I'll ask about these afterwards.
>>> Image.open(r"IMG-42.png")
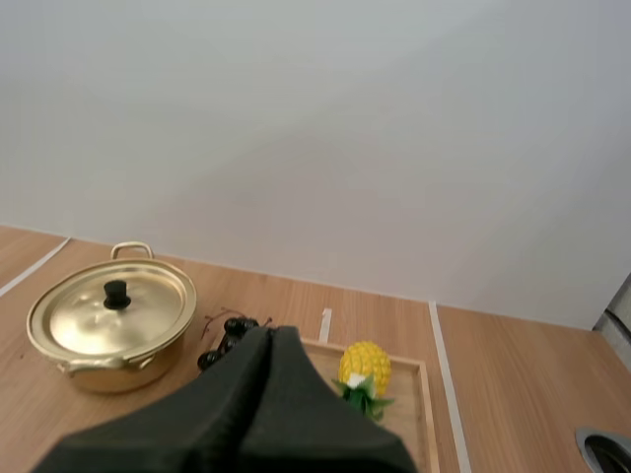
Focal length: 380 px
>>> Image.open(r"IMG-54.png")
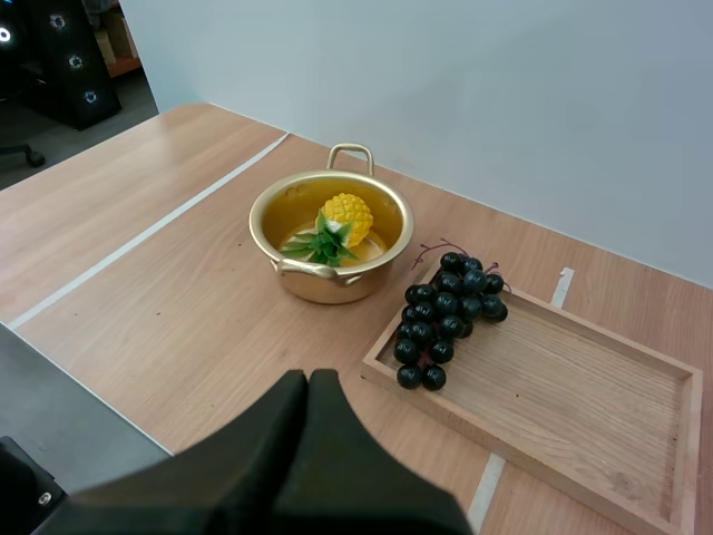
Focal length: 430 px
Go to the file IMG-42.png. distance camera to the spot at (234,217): 58 cm.
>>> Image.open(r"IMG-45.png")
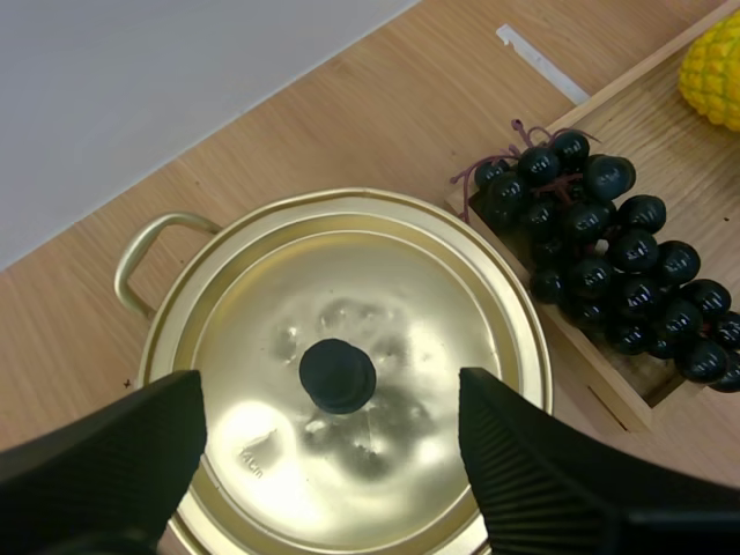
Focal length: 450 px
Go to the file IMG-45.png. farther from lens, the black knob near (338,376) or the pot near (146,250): The pot.
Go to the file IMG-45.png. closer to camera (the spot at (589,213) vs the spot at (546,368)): The spot at (546,368).
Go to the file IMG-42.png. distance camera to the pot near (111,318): 40 cm.
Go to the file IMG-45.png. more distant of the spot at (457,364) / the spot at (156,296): The spot at (156,296).
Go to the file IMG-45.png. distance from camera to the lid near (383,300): 19 cm.
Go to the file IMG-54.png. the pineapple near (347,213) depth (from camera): 47 cm.
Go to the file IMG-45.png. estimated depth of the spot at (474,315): 19 cm.
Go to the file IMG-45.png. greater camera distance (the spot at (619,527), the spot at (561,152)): The spot at (561,152).
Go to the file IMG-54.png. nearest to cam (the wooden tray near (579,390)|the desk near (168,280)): The wooden tray.
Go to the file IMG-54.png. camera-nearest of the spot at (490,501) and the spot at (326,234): The spot at (490,501).
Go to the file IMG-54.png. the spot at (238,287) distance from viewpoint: 46 cm.
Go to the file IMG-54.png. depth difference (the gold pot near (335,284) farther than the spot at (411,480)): 33 cm.
